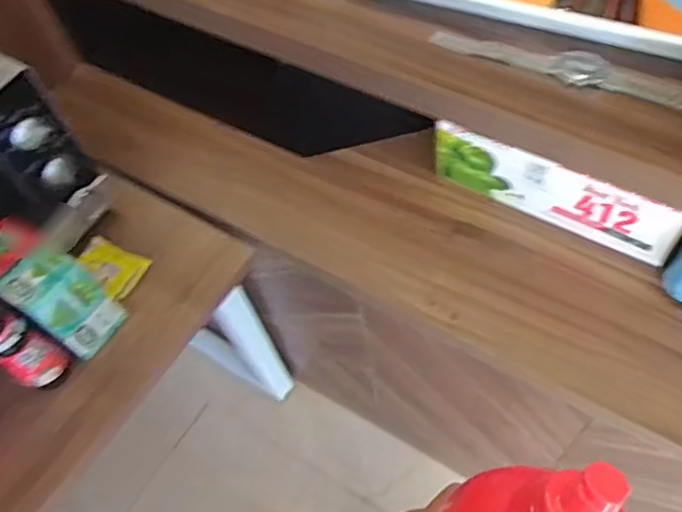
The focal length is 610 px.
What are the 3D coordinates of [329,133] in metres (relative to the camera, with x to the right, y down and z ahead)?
(-0.018, -0.206, 1.036)

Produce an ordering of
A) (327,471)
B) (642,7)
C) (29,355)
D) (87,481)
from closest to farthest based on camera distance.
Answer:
(642,7) → (29,355) → (87,481) → (327,471)

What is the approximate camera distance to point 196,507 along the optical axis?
155.7cm

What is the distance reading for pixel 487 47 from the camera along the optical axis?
482 millimetres

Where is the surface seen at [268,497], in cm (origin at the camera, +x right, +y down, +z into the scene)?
(-18.4, 61.8, 159.2)

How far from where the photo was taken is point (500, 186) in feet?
2.859

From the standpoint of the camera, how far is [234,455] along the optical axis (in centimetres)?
156.2

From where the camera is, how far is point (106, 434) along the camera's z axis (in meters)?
0.835

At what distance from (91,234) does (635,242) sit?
0.761 metres

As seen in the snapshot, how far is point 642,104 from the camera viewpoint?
44.2cm

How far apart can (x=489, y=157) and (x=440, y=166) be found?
78 millimetres

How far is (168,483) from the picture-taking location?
4.998 feet

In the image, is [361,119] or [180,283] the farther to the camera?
[361,119]

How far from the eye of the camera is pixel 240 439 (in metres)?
1.555

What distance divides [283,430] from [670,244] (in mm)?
1081

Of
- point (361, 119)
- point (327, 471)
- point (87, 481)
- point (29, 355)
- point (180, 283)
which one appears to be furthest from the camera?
point (327, 471)

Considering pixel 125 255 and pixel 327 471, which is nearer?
pixel 125 255

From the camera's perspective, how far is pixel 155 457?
149.3cm

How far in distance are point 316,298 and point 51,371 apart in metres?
0.432

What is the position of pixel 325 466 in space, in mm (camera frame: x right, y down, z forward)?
(-38, 545, 1597)

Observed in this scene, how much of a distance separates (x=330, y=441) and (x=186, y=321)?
0.841 metres

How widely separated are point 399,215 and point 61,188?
477 mm

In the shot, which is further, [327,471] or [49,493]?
[327,471]
